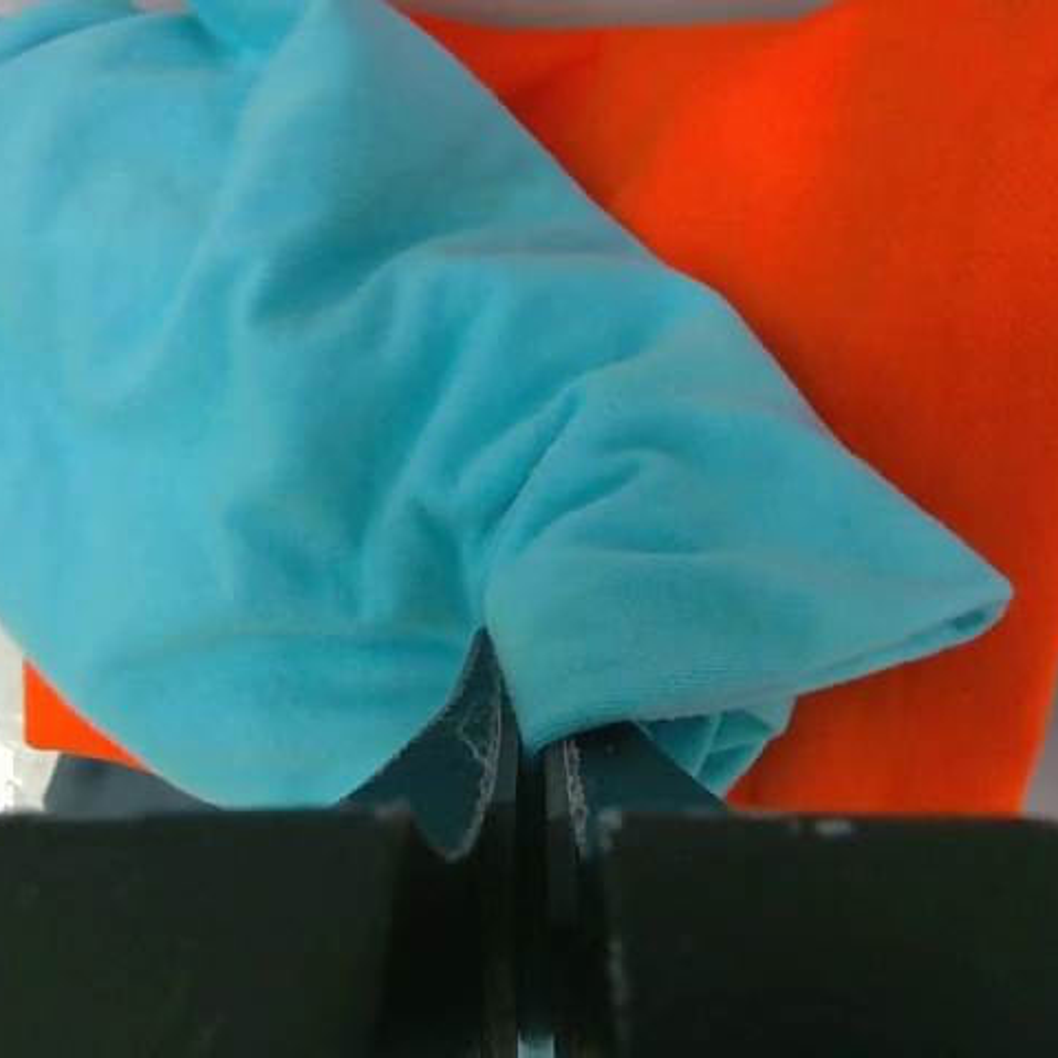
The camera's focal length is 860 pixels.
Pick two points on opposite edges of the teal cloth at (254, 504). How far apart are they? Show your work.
Actual span ≈ 14.0 cm
Edge pixels: (66, 693), (574, 185)
Span in the image = √((574 - 66)² + (693 - 185)²) = 718 px
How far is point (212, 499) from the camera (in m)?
0.152
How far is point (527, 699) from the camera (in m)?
0.106
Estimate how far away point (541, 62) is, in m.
0.208
